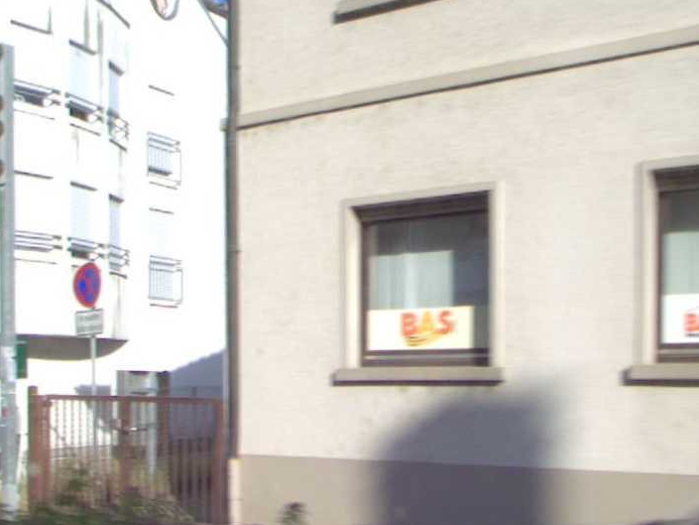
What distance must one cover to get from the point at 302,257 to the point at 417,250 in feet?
3.51

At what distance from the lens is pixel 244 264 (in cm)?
950

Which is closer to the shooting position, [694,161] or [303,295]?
[694,161]

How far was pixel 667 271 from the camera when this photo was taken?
7620mm

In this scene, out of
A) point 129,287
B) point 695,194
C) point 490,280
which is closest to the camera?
point 695,194

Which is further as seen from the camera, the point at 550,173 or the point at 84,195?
the point at 84,195

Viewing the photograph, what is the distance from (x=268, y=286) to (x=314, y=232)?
27.5 inches

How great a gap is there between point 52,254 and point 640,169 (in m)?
14.2

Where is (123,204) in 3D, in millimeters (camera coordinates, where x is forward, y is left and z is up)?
(21801, 4999, 1196)

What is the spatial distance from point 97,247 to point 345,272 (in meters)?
12.7

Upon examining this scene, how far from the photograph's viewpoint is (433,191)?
8.47 metres

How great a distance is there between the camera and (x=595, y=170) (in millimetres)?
7754

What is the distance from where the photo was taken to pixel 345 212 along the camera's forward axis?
8917 mm

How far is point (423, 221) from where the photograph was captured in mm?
9032

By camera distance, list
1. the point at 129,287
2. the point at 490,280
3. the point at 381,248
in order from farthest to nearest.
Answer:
1. the point at 129,287
2. the point at 381,248
3. the point at 490,280

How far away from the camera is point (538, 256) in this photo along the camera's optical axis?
25.9 feet

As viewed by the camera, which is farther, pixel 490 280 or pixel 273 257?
pixel 273 257

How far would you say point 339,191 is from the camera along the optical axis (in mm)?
8984

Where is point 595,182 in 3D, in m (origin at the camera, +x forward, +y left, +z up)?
(7.71, -1.89, 0.58)

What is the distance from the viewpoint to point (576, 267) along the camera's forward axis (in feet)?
25.3

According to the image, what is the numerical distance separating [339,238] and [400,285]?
0.72 meters

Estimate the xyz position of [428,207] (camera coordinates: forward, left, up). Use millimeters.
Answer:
(8659, -689, 440)

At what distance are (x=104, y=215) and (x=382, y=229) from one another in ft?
41.4
